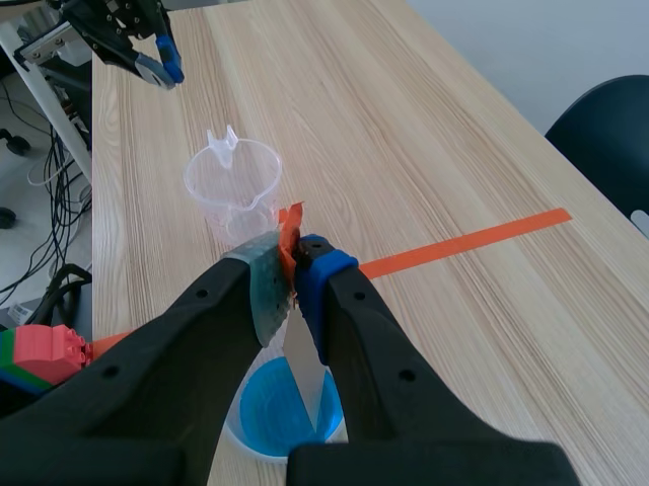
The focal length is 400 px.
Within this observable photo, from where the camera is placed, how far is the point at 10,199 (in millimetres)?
1452

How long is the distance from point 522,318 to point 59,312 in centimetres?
67.0

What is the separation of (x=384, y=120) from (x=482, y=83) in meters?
0.19

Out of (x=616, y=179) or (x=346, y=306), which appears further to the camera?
(x=616, y=179)

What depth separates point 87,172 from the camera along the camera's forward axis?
3.571 ft

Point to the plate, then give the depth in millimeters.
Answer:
[274, 410], 323 millimeters

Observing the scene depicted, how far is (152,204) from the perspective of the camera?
1.551ft

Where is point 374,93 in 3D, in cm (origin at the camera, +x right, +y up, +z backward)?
(6.7, 22.6, -60.5)

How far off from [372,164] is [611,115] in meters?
0.35

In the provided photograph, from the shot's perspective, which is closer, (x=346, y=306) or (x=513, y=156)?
(x=346, y=306)

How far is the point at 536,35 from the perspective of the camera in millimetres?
873

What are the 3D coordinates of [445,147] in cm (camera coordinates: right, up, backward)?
(15.5, 12.7, -53.5)

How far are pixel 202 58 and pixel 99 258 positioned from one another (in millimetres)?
404

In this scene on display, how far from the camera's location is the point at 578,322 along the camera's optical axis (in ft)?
1.27

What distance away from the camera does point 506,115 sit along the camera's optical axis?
0.58 metres

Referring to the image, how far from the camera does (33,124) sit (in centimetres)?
170.0

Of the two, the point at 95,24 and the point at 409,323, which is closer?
the point at 95,24

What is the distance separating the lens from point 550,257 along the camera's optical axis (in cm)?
43.2
